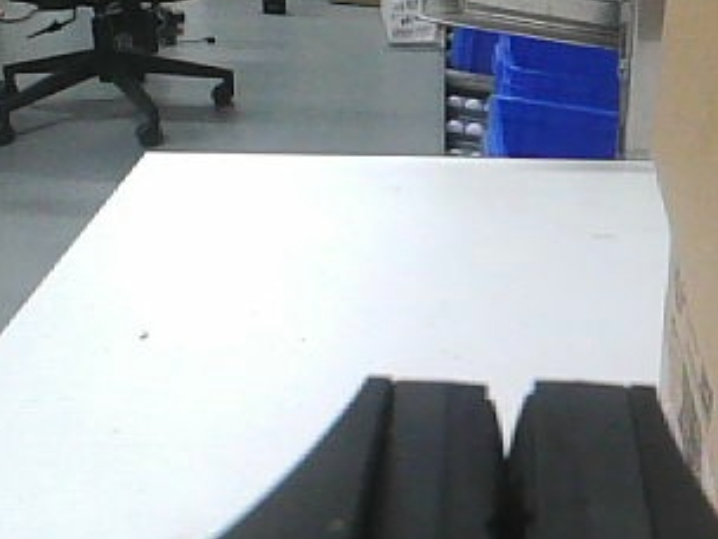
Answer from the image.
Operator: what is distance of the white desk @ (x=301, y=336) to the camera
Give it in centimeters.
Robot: 57.4 cm or so.
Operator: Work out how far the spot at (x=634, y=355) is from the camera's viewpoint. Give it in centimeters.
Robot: Somewhere near 54.6 cm.
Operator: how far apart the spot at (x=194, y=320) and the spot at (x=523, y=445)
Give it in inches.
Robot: I get 19.9 in.
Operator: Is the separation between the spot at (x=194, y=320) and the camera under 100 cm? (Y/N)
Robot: Y.
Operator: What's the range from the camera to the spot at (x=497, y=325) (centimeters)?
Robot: Somewhere near 57.9 cm.
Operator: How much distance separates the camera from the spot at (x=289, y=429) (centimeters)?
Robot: It's about 50.2 cm away.
